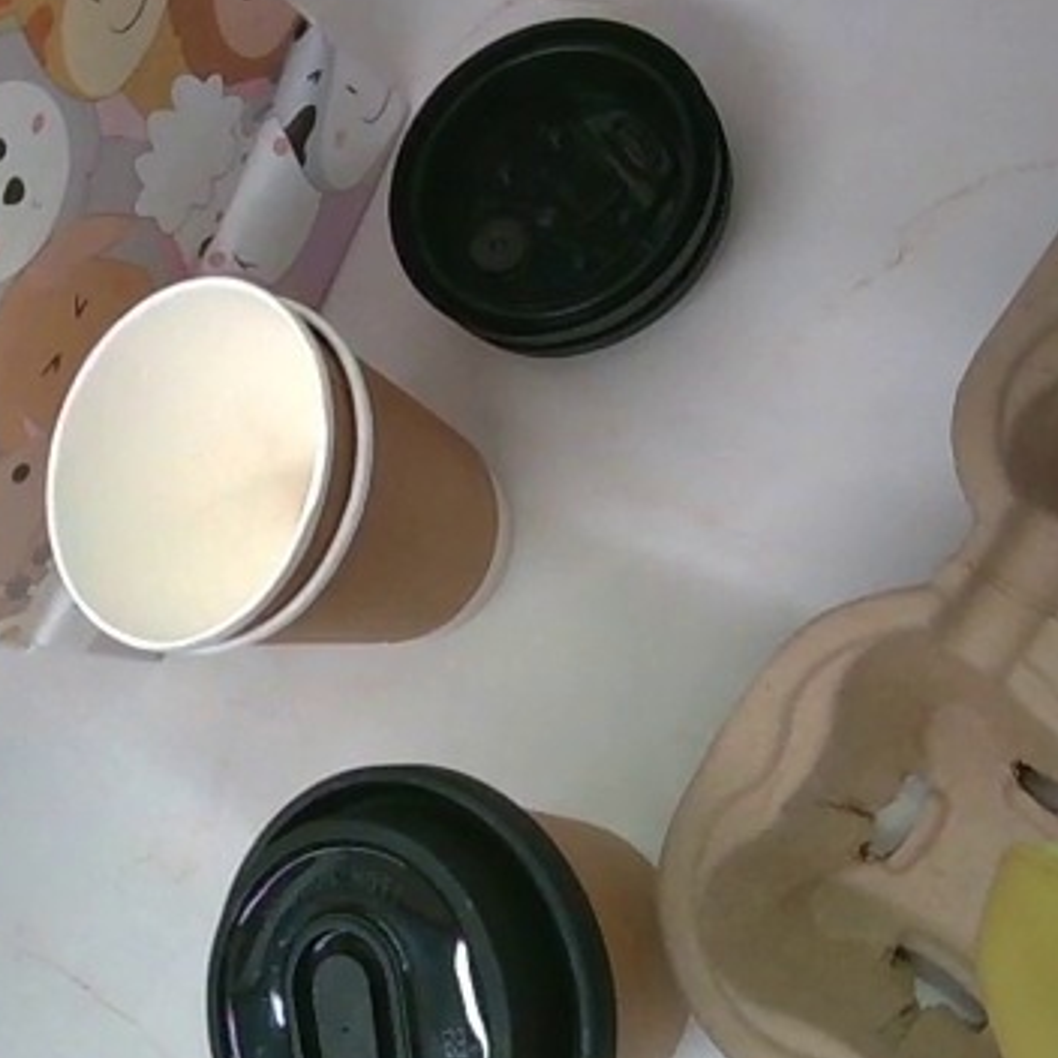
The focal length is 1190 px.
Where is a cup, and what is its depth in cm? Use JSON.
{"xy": [250, 488], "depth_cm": 26.0}
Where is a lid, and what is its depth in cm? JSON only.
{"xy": [410, 990], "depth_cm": 20.9}
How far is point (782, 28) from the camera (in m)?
0.323
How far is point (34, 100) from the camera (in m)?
0.282
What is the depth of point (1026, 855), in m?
0.088
